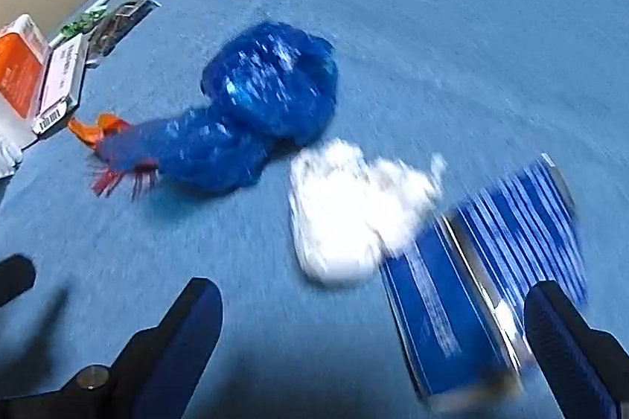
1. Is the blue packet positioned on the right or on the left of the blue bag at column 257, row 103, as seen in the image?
Right.
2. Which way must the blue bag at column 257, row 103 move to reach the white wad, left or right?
Right.
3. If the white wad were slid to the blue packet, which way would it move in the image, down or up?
Down.
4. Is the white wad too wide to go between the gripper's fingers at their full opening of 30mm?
Yes.
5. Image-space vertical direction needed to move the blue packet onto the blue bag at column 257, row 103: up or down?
Up.
